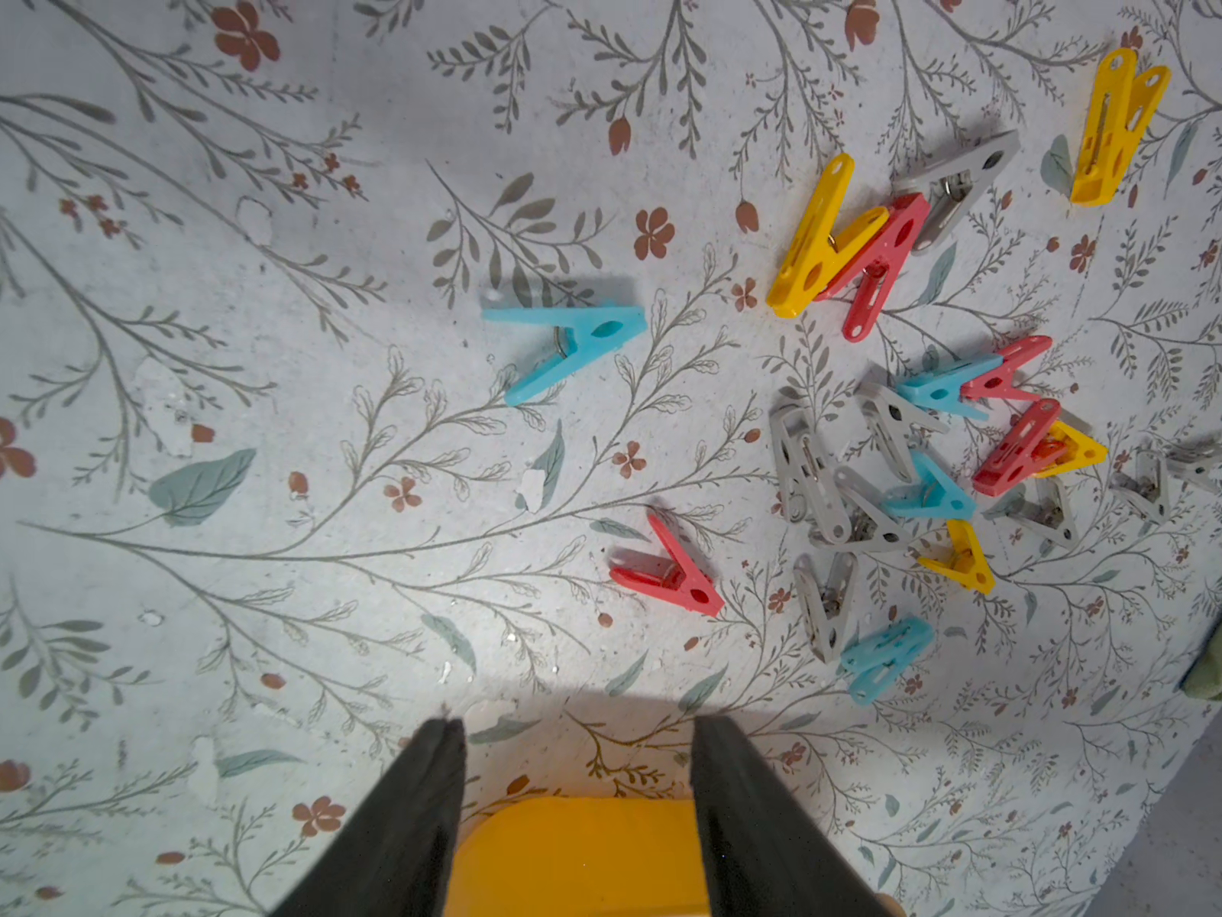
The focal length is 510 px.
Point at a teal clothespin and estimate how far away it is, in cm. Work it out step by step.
Location: (888, 651)
Edges: (851, 683), (919, 619)
Size in pixels = √((919 − 851)² + (683 − 619)²) = 93 px
Physical size ≈ 5.2 cm
Depth = focal length × physical size / size in pixels = 510 × 5.2 / 93 = 28.5 cm
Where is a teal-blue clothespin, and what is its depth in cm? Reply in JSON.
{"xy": [593, 332], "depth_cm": 17.5}
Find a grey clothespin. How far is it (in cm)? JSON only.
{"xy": [955, 179], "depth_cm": 21.4}
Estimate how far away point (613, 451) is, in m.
0.20
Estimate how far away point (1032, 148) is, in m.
0.23
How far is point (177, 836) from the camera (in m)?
0.18
